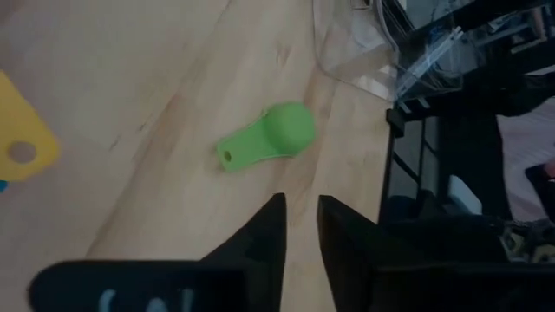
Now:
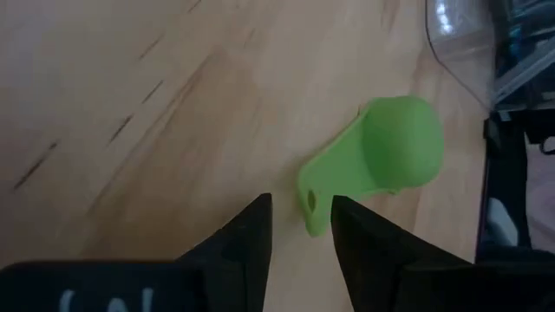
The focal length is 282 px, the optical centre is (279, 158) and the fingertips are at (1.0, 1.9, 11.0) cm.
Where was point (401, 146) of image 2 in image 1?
[282, 131]
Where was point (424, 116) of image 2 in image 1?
[298, 114]
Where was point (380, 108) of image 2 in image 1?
[273, 111]
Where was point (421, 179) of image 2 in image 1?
[298, 148]
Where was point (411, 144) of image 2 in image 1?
[287, 129]
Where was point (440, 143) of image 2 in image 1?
[309, 128]
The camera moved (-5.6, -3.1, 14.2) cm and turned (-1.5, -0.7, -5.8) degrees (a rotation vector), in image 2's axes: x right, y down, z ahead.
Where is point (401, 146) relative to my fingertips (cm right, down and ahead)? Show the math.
Match in image 1: (282, 131)
Lens distortion: small
With the camera's turn undone = (282, 131) rotated by (1.5, 0.7, 5.8) degrees = (289, 124)
Parallax in x = 289 - 401 = -112 px
Pixels from centre = 289 - 279 = 10 px
Depth = (focal length · move right - pixels from centre · move ahead) / parallax = (282 · (-5.6) - 10 · 14.2) / (-112) = (-1579.2 - 142) / (-112) = -1721.2 / (-112) = 15.4 cm
Right of the camera = (x - centre x) · depth / focal length = (401 - 279) · 15.4 / 282 = 6.7 cm
Down from the camera = (y - centre y) · depth / focal length = (146 - 158) · 15.4 / 282 = -0.7 cm
From the fingertips = (right, down, depth) - fingertips = (6.7, -0.7, 15.4) - (1.0, 1.9, 11.0) = (5.7, -2.6, 4.4) cm
Between the fingers? no
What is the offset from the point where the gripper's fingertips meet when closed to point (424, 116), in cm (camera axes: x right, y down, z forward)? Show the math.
Match in image 1: (298, 114)
Lens distortion: small
With the camera's turn undone = (298, 114) rotated by (1.5, 0.7, 5.8) degrees = (306, 109)
Parallax in x = 306 - 424 = -118 px
Pixels from centre = 306 - 279 = 27 px
Depth = (focal length · move right - pixels from centre · move ahead) / parallax = (282 · (-5.6) - 27 · 14.2) / (-118) = (-1579.2 - 383.4) / (-118) = -1962.6 / (-118) = 16.6 cm
Right of the camera = (x - centre x) · depth / focal length = (424 - 279) · 16.6 / 282 = 8.5 cm
Down from the camera = (y - centre y) · depth / focal length = (116 - 158) · 16.6 / 282 = -2.5 cm
From the fingertips = (right, down, depth) - fingertips = (8.5, -2.5, 16.6) - (1.0, 1.9, 11.0) = (7.5, -4.4, 5.6) cm
Between the fingers? no
